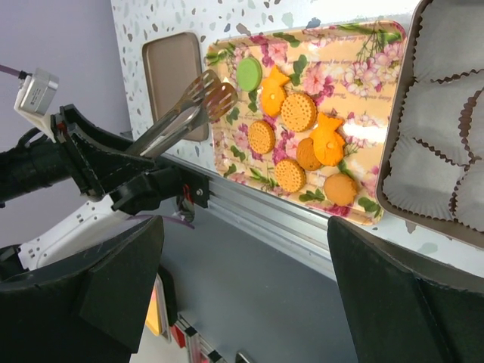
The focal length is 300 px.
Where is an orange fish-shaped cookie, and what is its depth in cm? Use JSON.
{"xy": [330, 143], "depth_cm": 34.1}
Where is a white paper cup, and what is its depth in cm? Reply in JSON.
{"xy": [419, 185], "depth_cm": 29.4}
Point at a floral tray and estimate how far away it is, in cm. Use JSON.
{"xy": [345, 66], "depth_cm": 31.9}
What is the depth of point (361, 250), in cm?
10.5
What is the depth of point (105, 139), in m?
0.422
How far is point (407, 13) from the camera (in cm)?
26.7
